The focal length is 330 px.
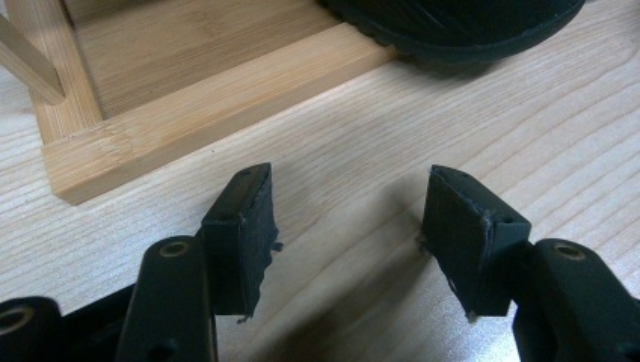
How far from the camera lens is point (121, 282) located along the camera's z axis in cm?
10.0

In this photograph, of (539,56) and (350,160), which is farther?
(539,56)

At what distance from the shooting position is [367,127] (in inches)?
4.92

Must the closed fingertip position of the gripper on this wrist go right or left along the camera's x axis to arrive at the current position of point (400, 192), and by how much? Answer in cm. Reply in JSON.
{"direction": "right", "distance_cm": 1.8}

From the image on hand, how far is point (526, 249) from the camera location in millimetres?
67

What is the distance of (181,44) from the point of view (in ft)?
0.44

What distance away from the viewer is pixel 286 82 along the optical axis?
120 millimetres

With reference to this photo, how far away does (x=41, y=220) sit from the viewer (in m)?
0.11

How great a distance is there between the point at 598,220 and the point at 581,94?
5.6 cm

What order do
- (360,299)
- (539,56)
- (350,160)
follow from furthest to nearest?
(539,56) > (350,160) > (360,299)

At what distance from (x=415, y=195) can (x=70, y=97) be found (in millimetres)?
128

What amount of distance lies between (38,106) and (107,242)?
0.06 metres

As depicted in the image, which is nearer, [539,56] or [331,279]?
[331,279]

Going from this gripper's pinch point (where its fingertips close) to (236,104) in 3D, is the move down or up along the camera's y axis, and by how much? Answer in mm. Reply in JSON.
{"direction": "up", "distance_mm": 35}

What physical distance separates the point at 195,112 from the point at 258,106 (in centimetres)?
2.2

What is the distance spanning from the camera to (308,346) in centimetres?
9.3

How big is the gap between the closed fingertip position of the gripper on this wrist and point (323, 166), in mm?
16

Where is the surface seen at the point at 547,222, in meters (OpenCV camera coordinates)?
(0.077, 0.014, 0.110)

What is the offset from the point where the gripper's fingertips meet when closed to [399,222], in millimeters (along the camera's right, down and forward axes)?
(17, 6, -4)

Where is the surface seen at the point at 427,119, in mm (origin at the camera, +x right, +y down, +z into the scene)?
(42, -24, 127)

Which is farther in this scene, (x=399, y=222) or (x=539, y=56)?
(x=539, y=56)

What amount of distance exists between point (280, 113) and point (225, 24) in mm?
50

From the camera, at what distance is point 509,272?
0.223 feet

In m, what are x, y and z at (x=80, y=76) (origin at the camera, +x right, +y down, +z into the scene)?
(-0.090, -0.039, 0.122)

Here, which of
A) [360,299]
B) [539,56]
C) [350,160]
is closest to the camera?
[360,299]

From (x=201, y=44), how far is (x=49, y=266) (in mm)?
96

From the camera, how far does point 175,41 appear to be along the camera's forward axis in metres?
0.14
